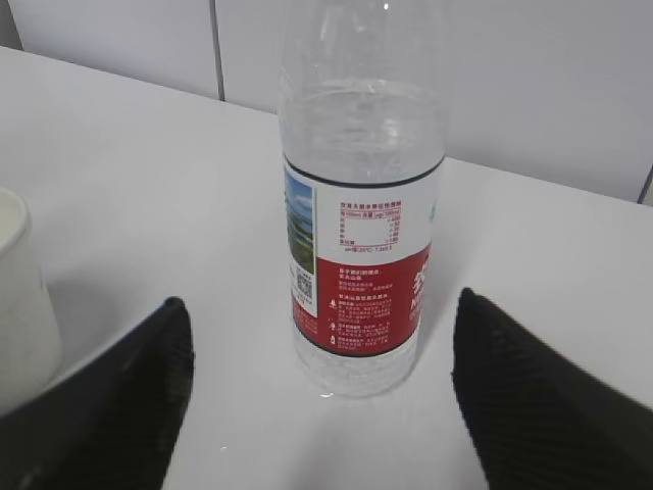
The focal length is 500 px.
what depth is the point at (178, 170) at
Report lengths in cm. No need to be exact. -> 45 centimetres
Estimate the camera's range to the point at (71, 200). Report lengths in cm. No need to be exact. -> 41 centimetres
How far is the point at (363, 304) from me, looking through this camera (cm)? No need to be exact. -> 22 centimetres
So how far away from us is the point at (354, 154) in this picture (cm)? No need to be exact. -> 18 centimetres
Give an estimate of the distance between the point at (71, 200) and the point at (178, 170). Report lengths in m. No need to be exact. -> 0.09 metres
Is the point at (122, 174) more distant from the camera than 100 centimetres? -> no
